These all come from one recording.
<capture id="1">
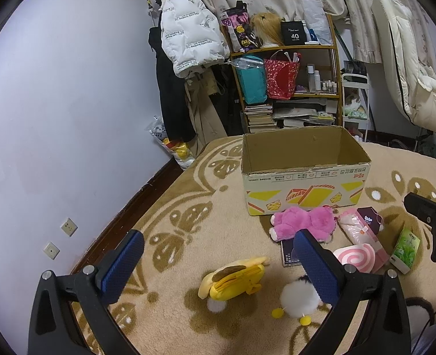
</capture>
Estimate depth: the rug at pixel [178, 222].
~15.8 inches
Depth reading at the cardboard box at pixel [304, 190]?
~11.0 inches
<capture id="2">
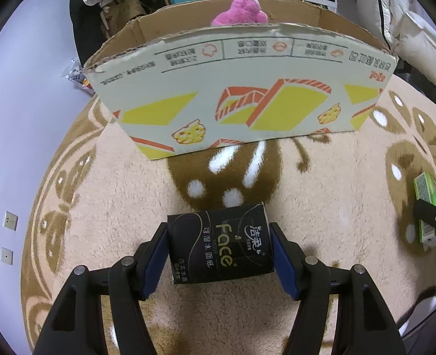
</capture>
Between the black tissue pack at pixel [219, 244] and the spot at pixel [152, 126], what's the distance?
~3.7 inches
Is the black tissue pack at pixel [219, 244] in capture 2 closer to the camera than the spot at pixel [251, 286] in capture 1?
Yes
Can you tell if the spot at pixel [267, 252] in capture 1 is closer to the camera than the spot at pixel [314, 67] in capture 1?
Yes
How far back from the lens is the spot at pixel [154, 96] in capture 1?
~46.3 inches
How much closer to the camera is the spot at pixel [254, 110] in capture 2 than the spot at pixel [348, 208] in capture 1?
6.5 inches
